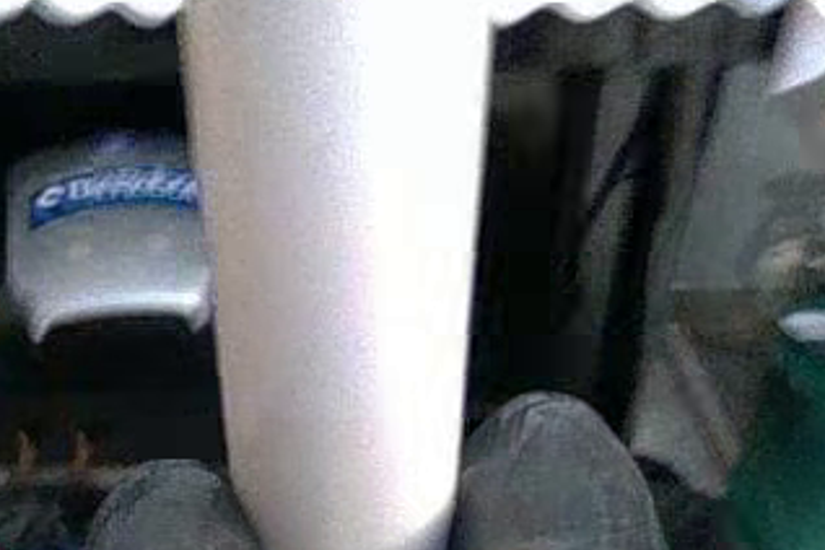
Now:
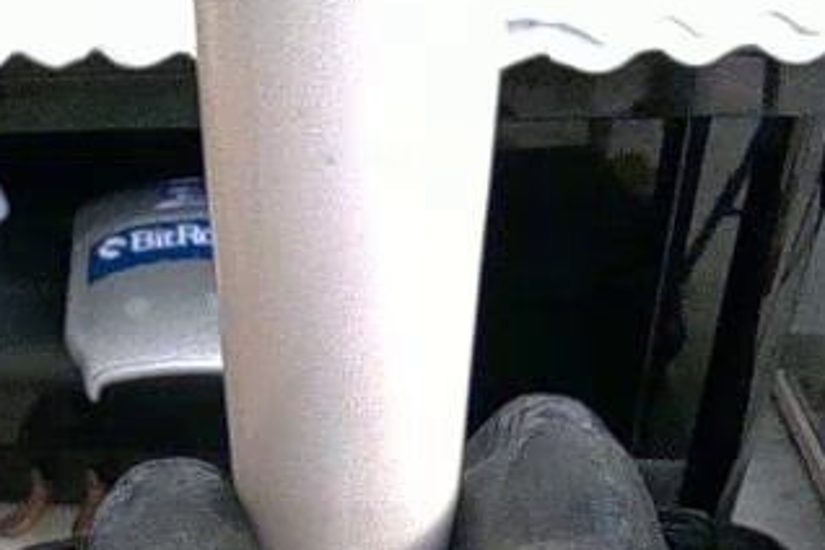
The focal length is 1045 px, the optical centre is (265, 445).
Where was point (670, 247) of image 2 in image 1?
[568, 202]
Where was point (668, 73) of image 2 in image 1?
[557, 29]
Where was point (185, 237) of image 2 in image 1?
[123, 183]
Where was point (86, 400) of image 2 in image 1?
[30, 343]
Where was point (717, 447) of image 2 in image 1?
[615, 388]
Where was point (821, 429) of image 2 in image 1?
[708, 373]
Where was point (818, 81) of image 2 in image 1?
[699, 35]
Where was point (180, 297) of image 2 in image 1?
[122, 242]
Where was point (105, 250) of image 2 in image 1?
[44, 198]
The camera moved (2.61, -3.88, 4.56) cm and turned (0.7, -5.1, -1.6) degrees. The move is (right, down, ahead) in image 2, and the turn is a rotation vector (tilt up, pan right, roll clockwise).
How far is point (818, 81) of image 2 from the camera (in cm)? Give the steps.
Same point in image 1: (699, 35)
Lens distortion: small
With the camera's turn undone = (699, 35) rotated by (-0.7, 5.1, 1.6) degrees = (822, 46)
Shift in y = 46 - 81 = -35 px
Pixels from centre = 46 - 445 = -399 px
Depth = (focal length * move down - pixels from centre * move ahead) / shift = (1045 * (-3.88) - (-399) * 4.56) / (-35) = (-4054.6 - (-1819.44)) / (-35) = -2235.16 / (-35) = 63.9 cm
